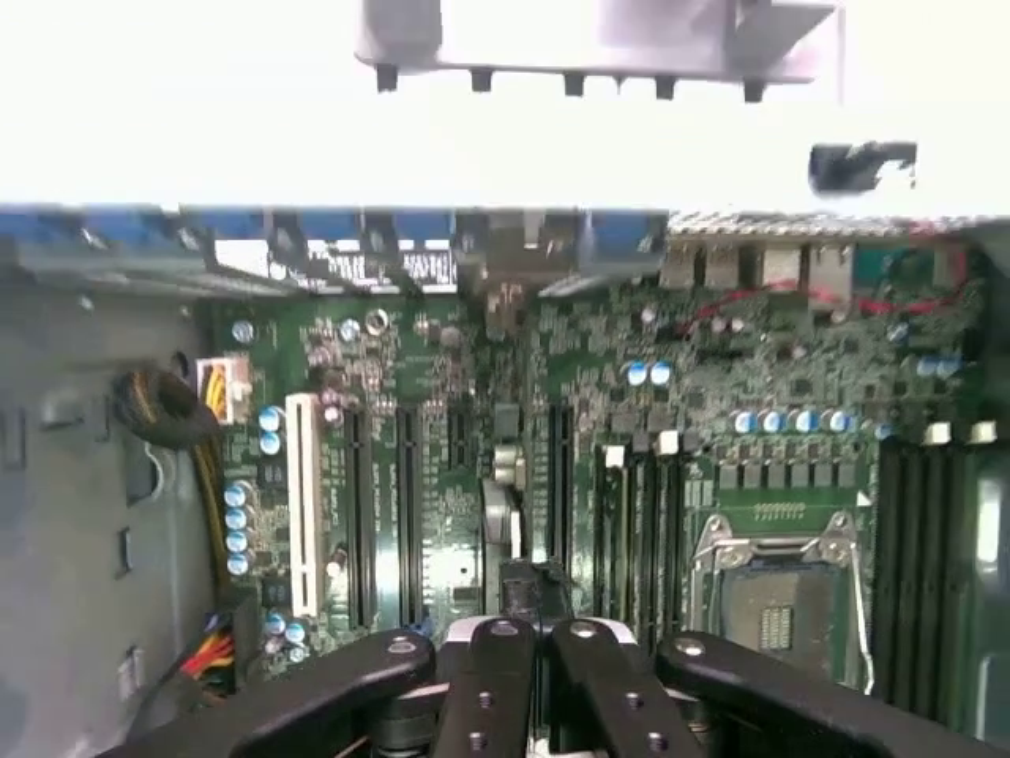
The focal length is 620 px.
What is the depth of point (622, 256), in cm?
14.3
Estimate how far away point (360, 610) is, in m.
0.25
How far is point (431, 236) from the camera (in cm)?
13.5
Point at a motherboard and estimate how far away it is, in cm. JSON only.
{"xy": [679, 430], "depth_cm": 25.8}
